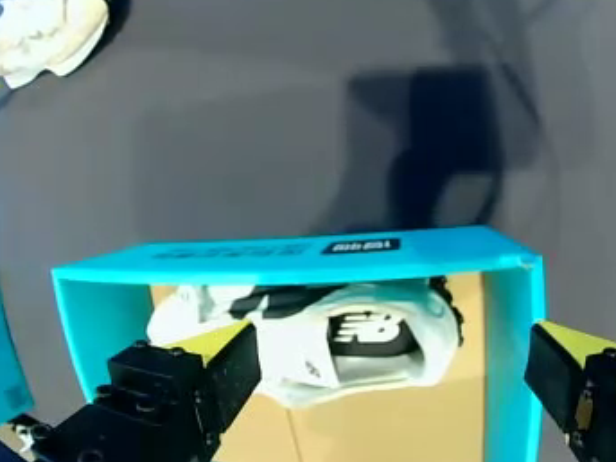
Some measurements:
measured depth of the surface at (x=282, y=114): 35.5 cm.
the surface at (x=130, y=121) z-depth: 40.0 cm.
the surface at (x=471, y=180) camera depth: 32.0 cm.
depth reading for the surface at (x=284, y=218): 36.7 cm.
